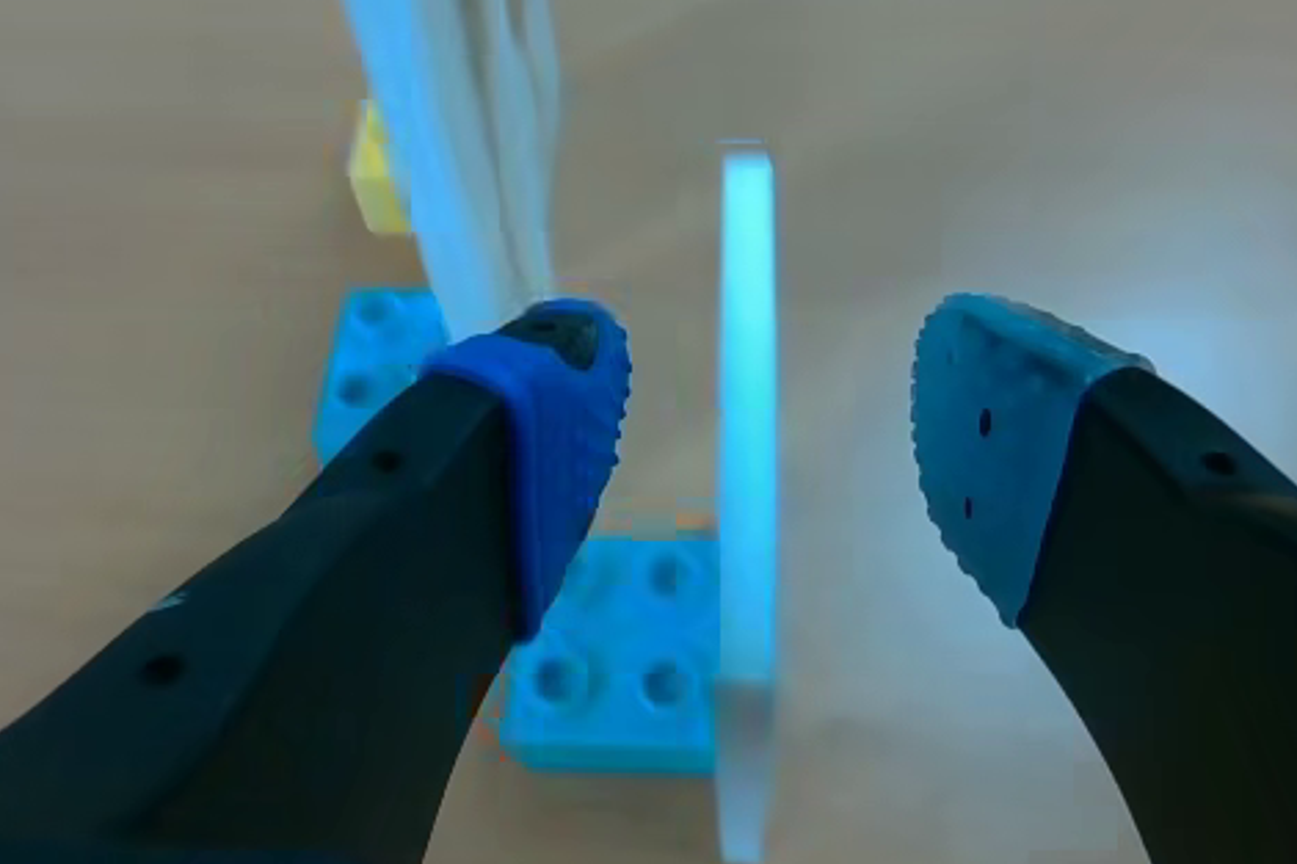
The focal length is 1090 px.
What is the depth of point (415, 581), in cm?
9.6
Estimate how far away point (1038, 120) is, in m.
0.255
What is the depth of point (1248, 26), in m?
0.276
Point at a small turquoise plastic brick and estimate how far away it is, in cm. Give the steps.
Location: (611, 688)
Opposite edges: (606, 770), (613, 538)
Size in the image = sqrt((613 - 606)^2 + (770 - 538)^2) = 232 px
True size: about 3.4 cm
Distance = focal length * true size / size in the image = 1090 * 3.4 / 232 = 16.0 cm
